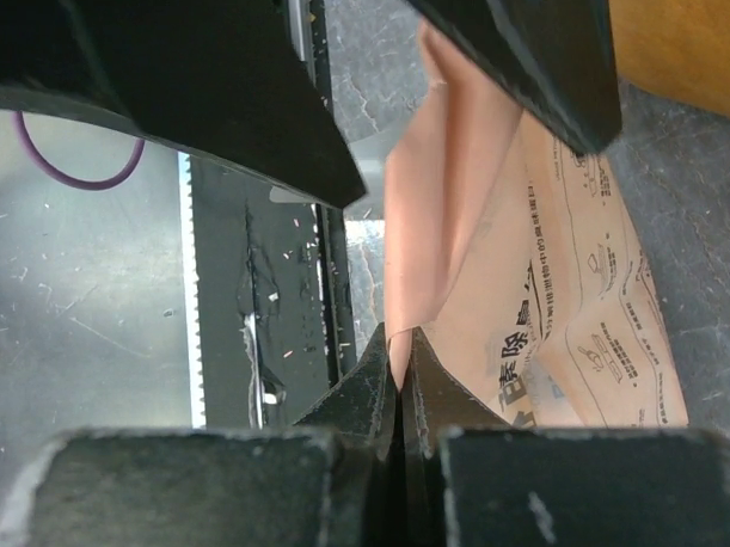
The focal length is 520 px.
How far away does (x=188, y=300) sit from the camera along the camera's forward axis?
17.75 inches

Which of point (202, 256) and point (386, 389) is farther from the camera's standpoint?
point (202, 256)

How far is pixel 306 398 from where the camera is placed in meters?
0.404

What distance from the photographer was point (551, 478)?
32 millimetres

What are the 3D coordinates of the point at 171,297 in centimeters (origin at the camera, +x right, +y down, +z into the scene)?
(-16.6, 2.1, 45.7)

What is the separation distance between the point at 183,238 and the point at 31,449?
25.2 cm

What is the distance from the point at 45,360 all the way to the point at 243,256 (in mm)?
232

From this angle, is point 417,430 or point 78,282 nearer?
point 417,430

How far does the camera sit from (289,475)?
0.033 meters

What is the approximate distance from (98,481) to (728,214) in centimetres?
37.5

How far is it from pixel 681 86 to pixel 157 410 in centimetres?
44.9

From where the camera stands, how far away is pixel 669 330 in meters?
0.315

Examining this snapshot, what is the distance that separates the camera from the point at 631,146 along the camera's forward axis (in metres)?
0.334

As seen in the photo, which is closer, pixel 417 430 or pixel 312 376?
pixel 417 430

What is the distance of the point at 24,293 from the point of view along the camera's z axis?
20.55 inches

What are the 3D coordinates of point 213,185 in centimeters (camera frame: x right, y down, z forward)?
(-12.8, -7.5, 45.0)

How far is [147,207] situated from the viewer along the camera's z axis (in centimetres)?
47.7

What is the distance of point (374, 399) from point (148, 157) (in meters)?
0.455

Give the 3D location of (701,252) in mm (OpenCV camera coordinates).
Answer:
(217, -13, 313)

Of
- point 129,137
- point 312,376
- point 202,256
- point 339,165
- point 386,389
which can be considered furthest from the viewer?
point 129,137

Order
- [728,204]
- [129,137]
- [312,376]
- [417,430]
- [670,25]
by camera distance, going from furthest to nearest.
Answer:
1. [129,137]
2. [312,376]
3. [728,204]
4. [670,25]
5. [417,430]

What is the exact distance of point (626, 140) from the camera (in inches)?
13.22

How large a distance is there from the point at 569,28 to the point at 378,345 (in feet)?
0.254
